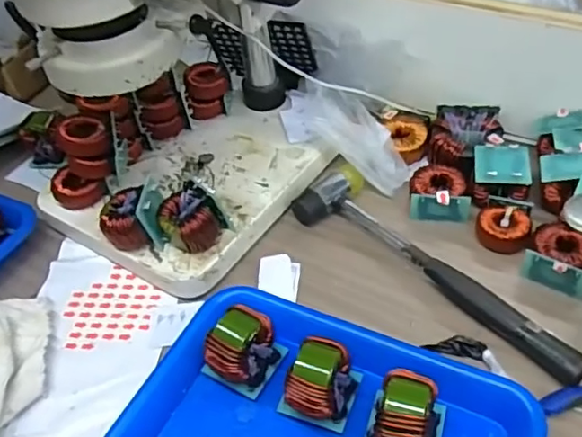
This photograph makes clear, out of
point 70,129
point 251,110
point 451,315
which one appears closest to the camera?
point 451,315

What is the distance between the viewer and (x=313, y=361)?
368 mm

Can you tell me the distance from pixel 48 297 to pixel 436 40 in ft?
1.447

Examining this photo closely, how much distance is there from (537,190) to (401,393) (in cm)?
24.1

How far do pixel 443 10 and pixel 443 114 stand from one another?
11.6 cm

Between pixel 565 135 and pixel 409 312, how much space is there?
205 millimetres

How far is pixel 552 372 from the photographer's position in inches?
15.12

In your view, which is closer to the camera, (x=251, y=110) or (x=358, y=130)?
(x=358, y=130)

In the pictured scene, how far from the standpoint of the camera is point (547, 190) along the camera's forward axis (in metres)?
0.480

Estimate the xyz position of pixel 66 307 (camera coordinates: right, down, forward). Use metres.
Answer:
(-0.184, 0.073, 0.491)

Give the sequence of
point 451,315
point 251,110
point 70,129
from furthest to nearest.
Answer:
point 251,110, point 70,129, point 451,315

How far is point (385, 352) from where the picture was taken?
0.400m

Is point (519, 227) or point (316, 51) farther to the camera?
point (316, 51)

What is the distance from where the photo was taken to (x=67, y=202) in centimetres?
53.2

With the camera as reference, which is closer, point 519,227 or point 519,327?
point 519,327

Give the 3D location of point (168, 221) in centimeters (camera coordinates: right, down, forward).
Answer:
(-9.6, 0.2, 46.4)

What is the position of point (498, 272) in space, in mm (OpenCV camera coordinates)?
(174, 45, 478)

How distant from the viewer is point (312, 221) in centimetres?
52.5

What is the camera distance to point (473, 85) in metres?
0.607

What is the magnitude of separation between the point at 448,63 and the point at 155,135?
308mm

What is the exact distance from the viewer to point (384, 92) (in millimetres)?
580

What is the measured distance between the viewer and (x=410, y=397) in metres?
0.343

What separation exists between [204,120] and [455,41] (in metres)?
0.272
